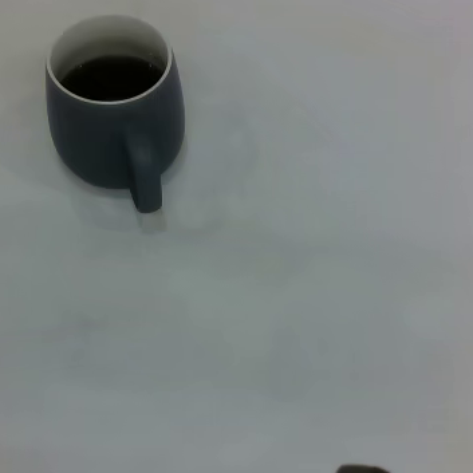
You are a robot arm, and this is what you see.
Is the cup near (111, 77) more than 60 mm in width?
Yes
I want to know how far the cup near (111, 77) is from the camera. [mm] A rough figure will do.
Approx. 570 mm
